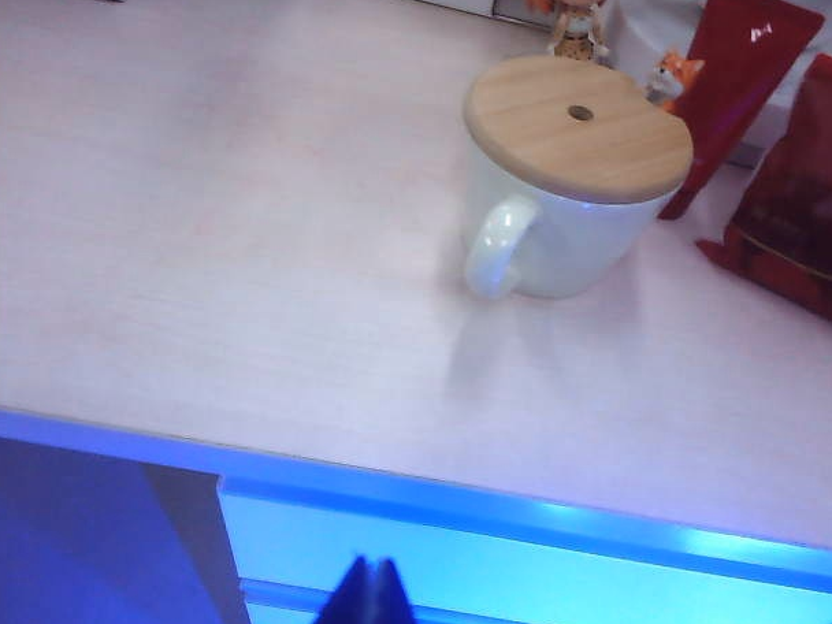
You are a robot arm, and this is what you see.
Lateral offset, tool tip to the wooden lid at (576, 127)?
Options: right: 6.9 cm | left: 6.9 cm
right: 6.9 cm
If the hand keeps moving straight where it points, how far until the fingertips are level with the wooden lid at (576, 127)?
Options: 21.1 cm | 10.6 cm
21.1 cm
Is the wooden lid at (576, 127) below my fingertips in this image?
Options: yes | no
no
